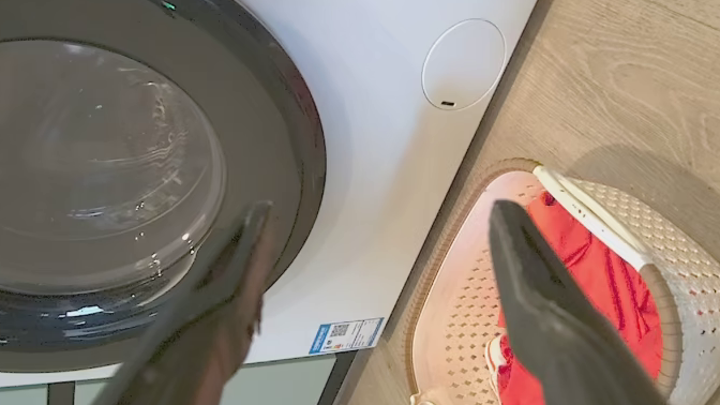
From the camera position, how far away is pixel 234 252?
0.10 meters

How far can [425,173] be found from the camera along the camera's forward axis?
66.9 centimetres

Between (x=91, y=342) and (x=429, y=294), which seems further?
(x=91, y=342)

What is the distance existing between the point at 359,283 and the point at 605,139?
381 mm

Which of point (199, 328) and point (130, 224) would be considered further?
point (130, 224)

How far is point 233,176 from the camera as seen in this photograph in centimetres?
55.2

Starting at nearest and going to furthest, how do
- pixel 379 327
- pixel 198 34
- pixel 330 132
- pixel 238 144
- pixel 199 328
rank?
pixel 199 328, pixel 198 34, pixel 238 144, pixel 330 132, pixel 379 327

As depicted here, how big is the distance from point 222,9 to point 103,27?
0.09 metres

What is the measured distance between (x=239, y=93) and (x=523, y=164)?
25.9cm

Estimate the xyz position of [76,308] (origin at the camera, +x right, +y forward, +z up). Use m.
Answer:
(-0.311, 0.603, -0.114)

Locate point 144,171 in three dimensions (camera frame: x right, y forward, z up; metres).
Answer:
(-0.224, 0.553, 0.032)

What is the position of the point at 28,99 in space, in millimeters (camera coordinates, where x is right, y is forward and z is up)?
(-293, 460, 91)

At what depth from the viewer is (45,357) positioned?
0.59 metres

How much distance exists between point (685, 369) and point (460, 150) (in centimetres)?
38.3

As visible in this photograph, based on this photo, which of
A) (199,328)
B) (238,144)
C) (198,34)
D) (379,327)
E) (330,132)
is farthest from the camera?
(379,327)

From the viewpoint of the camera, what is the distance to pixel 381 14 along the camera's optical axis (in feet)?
1.67

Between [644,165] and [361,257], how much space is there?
0.37 meters

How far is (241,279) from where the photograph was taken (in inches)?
3.67

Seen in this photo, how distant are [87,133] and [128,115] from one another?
0.04 m

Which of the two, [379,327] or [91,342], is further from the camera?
[379,327]

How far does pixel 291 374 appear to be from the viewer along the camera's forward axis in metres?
0.85

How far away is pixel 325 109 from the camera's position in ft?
1.81

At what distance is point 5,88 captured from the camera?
1.457ft
